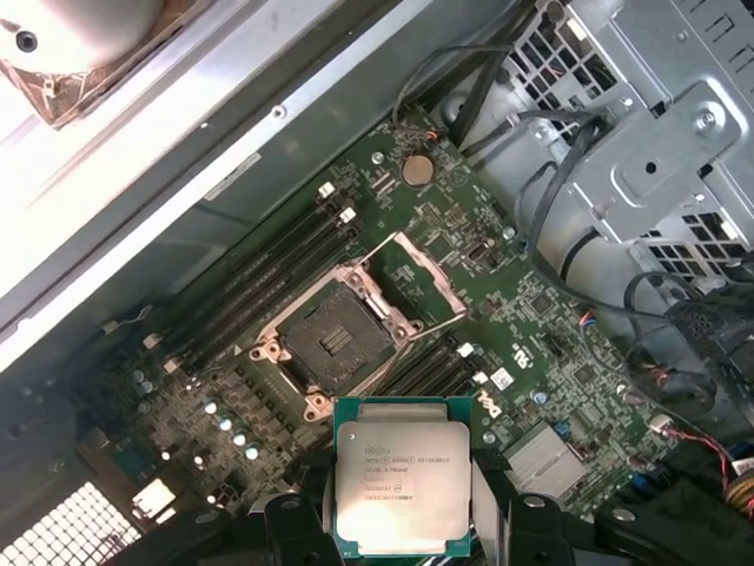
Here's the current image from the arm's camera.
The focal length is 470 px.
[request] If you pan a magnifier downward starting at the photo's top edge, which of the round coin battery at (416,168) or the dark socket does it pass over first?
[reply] The round coin battery
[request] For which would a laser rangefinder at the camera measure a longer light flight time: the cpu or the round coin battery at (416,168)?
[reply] The round coin battery
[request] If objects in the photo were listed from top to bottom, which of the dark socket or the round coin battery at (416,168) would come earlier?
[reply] The round coin battery
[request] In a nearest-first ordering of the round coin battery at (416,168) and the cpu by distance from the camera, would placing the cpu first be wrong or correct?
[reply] Correct
